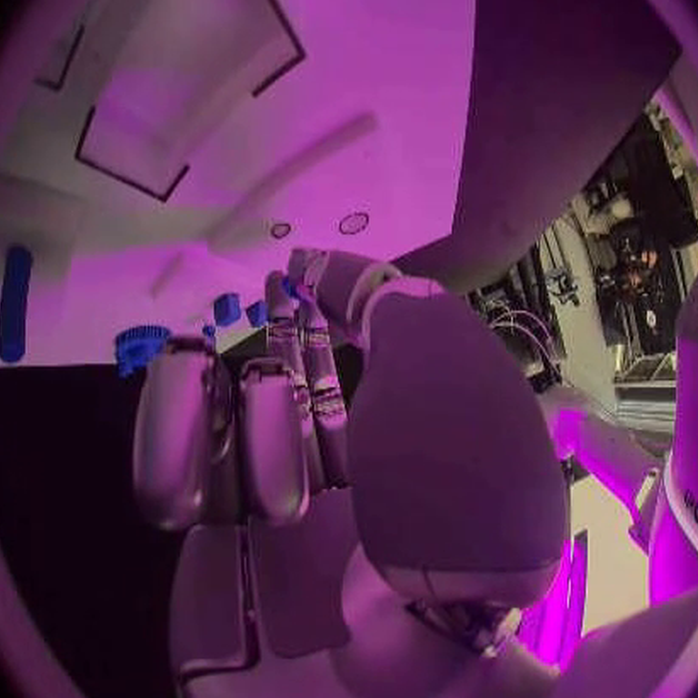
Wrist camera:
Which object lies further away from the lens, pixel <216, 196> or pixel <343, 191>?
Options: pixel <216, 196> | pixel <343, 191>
pixel <343, 191>
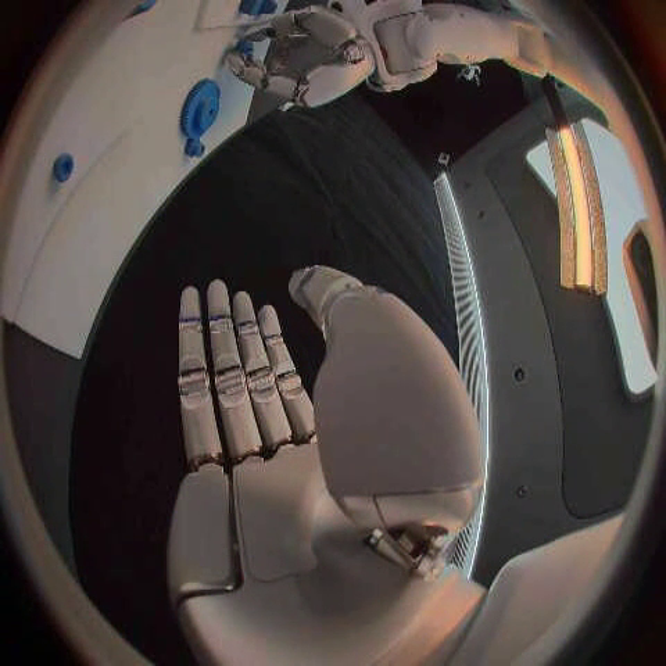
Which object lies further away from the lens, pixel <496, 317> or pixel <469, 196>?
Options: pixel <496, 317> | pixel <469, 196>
pixel <469, 196>
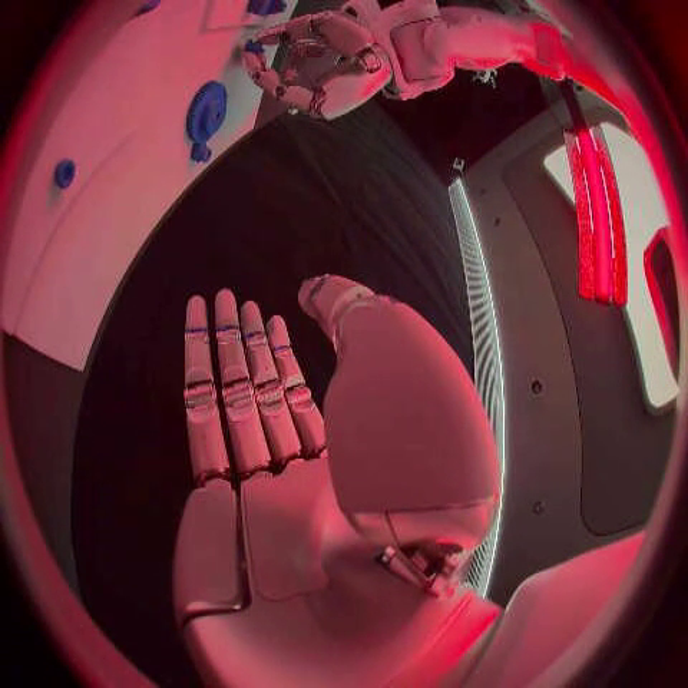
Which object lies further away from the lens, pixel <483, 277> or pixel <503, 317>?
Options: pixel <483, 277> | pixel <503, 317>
pixel <483, 277>
